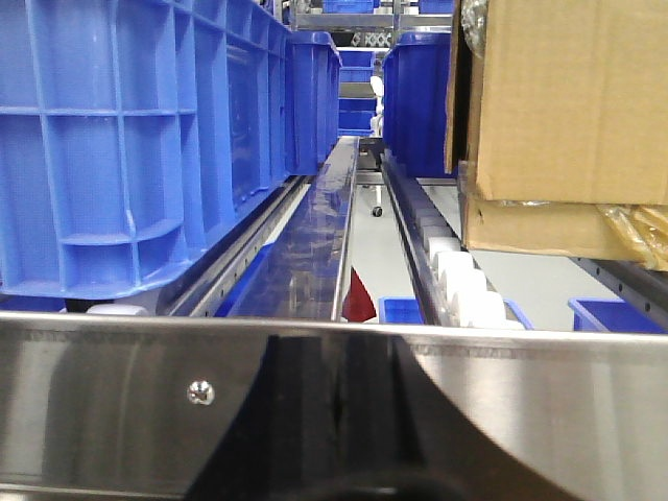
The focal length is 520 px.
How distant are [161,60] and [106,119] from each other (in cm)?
4.6

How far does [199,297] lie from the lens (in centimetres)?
34.1

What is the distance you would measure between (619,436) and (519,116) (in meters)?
0.184

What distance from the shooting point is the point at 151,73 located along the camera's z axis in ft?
0.792

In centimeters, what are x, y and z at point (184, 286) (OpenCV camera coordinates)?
(-9.1, 3.3, 32.3)

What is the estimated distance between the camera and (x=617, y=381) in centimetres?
18.6

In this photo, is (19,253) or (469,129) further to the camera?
(469,129)

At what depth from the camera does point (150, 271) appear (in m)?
0.248

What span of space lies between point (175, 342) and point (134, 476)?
51 millimetres

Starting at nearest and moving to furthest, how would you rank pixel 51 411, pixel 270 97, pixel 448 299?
pixel 51 411
pixel 448 299
pixel 270 97

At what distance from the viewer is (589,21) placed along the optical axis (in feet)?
0.948

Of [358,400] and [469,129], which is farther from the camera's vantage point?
[469,129]

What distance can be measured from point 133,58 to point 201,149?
0.083m

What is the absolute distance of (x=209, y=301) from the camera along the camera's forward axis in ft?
1.158

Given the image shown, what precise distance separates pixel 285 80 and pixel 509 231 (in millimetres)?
375

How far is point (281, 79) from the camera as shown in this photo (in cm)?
59.1

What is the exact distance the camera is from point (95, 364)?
7.27 inches

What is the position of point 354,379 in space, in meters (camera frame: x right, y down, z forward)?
(0.004, 0.025, 0.091)

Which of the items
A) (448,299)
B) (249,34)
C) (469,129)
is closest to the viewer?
(448,299)

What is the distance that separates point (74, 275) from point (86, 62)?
0.089 metres

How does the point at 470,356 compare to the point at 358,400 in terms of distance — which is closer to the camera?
the point at 358,400

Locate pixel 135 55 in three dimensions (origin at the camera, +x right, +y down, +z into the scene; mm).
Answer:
(-84, -77, 227)

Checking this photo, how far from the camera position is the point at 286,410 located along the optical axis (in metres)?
0.083
